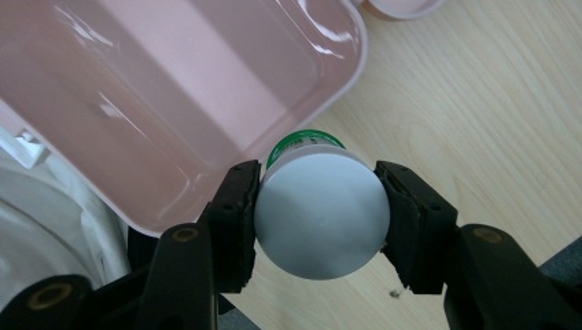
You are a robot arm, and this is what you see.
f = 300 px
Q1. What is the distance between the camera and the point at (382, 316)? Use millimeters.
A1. Roughly 321mm

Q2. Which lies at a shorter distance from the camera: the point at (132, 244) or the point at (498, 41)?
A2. The point at (498, 41)

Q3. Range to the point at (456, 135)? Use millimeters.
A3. Roughly 282mm

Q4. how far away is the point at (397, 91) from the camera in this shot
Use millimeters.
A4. Roughly 272mm

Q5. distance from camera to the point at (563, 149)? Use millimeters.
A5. Roughly 286mm

